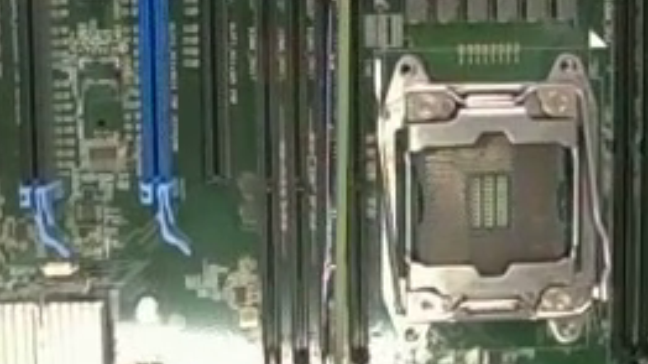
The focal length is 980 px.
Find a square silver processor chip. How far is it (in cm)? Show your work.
Location: (490, 214)
Edge pixels: (488, 85), (496, 317)
Apparent size = √((496 - 488)² + (317 - 85)²) = 232 px
Actual size ≈ 8.2 cm
Depth = focal length · actual size / apparent size = 980 · 8.2 / 232 = 34.6 cm
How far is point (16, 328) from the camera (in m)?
0.336
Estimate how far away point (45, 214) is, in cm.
32.6
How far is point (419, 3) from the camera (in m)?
0.331
